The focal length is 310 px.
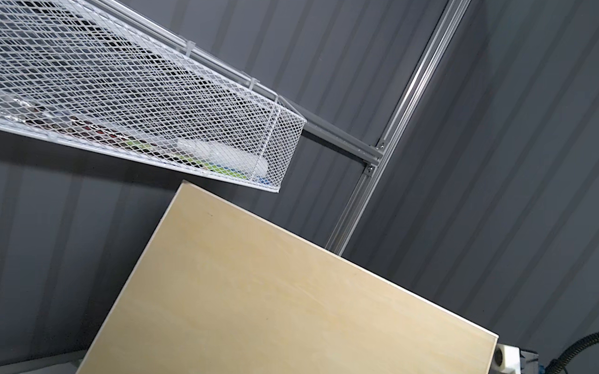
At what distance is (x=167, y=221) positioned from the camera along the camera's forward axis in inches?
14.67

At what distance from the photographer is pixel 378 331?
339 millimetres

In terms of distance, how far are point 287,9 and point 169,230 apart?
34.3 cm

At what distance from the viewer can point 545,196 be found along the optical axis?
0.57m

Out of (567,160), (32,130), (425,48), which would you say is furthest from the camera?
(425,48)

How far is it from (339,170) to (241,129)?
15.05 inches

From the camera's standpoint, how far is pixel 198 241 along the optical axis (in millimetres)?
366

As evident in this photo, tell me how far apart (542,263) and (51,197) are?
0.78 meters

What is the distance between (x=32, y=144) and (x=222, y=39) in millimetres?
255

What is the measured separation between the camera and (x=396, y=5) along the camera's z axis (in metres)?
0.63

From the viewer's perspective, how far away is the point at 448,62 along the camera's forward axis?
733 millimetres

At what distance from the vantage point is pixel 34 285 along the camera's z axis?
0.44 m

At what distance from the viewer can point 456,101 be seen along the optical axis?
0.71 metres

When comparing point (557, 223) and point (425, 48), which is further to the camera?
point (425, 48)

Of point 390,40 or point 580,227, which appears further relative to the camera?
point 390,40

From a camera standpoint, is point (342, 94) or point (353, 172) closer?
point (342, 94)

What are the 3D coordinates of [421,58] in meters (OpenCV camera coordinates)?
(0.286, -0.277, 0.747)

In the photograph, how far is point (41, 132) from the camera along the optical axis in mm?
261

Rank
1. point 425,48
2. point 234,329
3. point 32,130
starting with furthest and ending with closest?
point 425,48, point 234,329, point 32,130

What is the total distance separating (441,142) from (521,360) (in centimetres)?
47.1

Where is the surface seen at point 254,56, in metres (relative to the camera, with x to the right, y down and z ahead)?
(-0.065, -0.179, 0.498)

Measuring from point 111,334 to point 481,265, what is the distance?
0.64 m

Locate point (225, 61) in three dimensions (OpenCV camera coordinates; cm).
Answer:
(-10.1, -16.2, 47.0)
